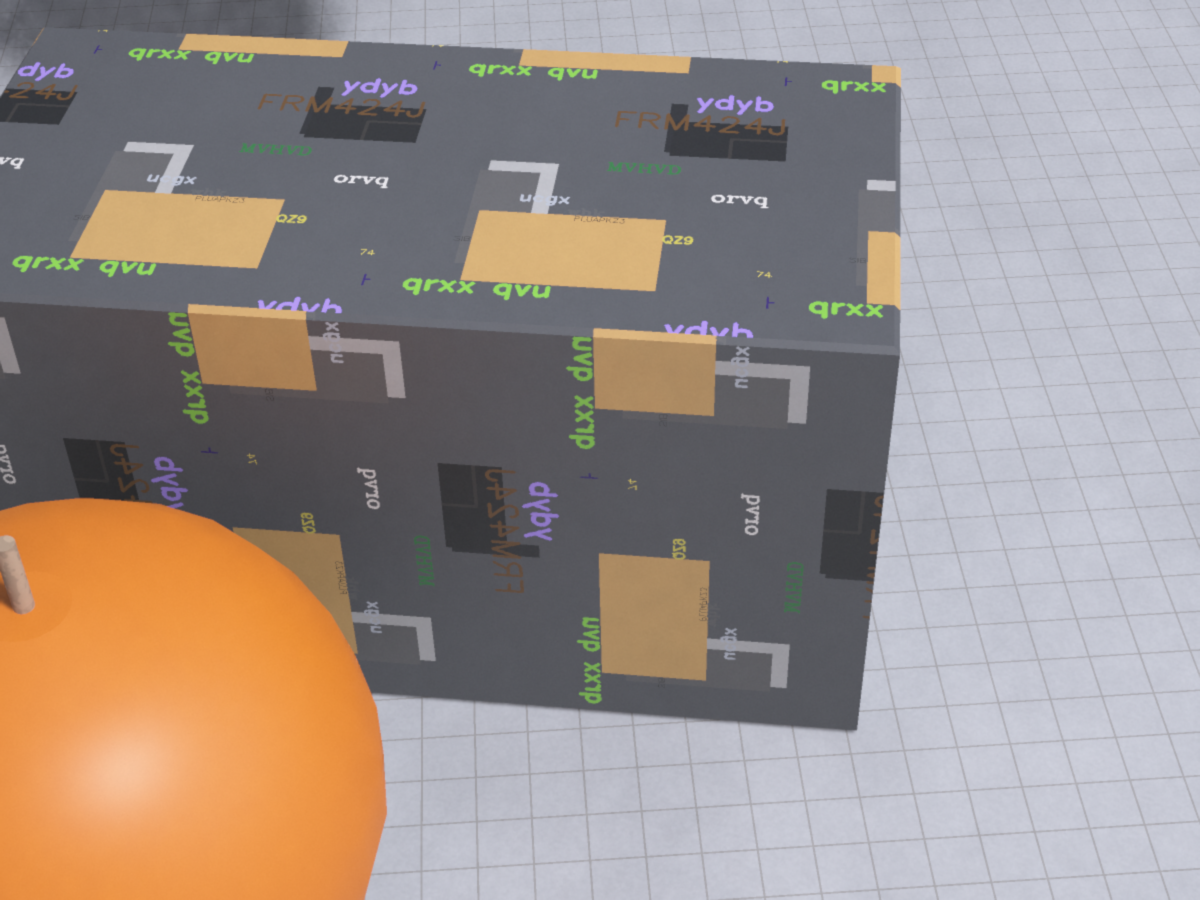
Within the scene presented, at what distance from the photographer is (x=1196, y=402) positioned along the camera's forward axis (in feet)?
1.136

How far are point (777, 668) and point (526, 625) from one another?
0.123 ft

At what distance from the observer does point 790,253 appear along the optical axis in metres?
0.256

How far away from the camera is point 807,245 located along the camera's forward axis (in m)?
0.257

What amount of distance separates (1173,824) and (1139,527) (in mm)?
61

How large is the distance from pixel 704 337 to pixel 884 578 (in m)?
0.087

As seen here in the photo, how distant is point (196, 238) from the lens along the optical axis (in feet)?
0.856

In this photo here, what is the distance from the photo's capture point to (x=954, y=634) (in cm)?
30.7

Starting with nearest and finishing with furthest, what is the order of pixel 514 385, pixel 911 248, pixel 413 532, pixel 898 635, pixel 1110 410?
pixel 514 385 → pixel 413 532 → pixel 898 635 → pixel 1110 410 → pixel 911 248

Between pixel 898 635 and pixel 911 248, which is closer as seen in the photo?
pixel 898 635

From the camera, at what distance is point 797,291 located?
0.250 m

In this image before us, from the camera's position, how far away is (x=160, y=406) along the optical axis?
0.262m

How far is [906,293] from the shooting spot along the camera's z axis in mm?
371

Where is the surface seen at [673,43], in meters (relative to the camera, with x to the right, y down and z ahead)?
(0.017, -0.093, 0.440)

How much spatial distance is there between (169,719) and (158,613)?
1.4 cm

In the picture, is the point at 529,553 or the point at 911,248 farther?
the point at 911,248

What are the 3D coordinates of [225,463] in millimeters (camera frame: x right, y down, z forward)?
(-52, 2, 268)

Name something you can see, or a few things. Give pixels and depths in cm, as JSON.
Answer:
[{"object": "box", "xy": [477, 347], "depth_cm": 24.9}]
